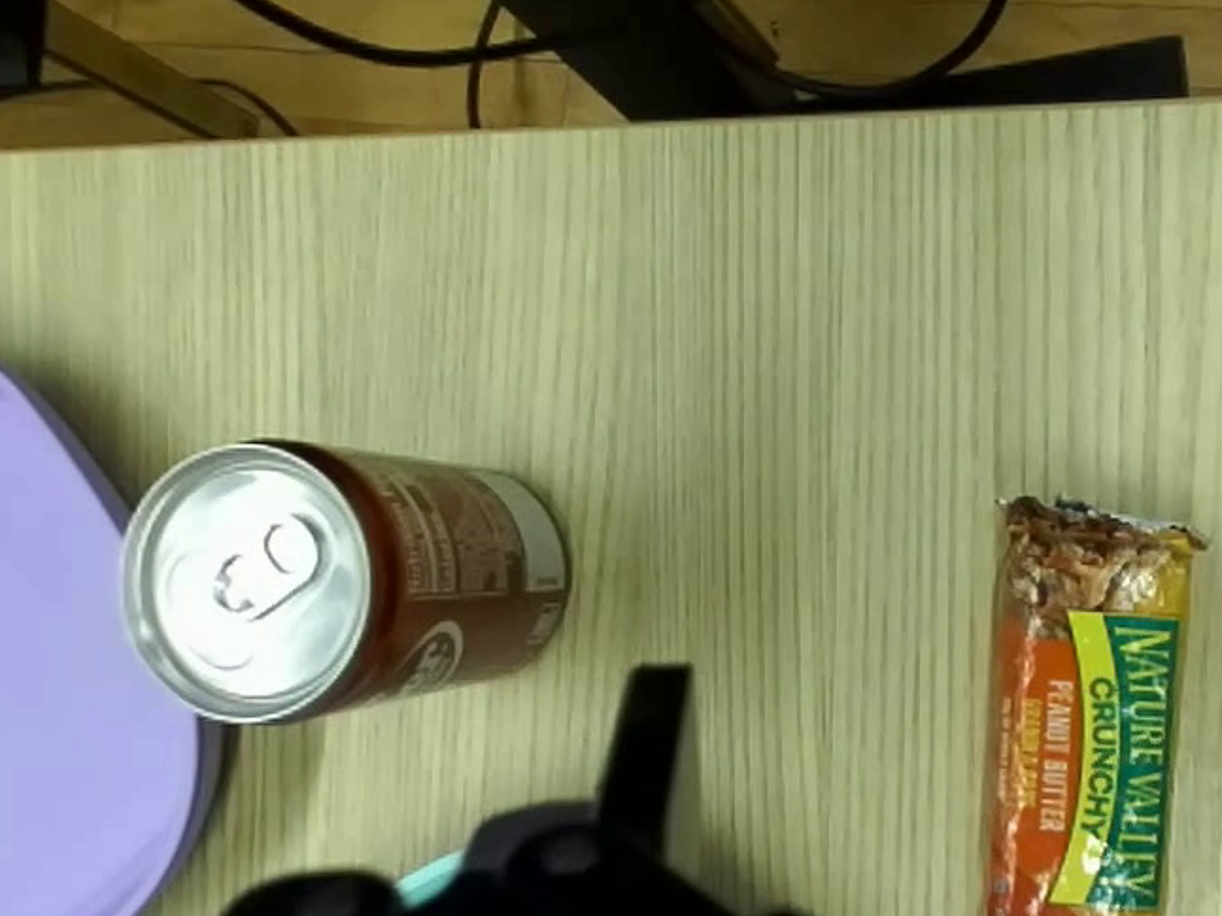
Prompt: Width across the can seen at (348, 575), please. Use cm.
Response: Just about 5.0 cm.

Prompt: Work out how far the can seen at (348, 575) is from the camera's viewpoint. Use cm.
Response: Somewhere near 26.4 cm.

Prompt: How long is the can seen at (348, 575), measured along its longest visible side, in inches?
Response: Roughly 4.1 in at its longest.

